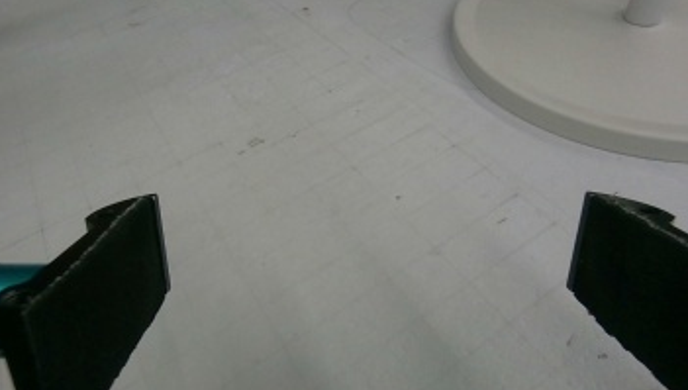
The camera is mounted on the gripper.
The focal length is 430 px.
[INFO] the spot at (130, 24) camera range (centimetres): 32.8
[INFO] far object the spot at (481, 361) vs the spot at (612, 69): spot at (612, 69)
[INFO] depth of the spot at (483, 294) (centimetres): 16.0
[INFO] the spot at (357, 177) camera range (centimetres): 20.3
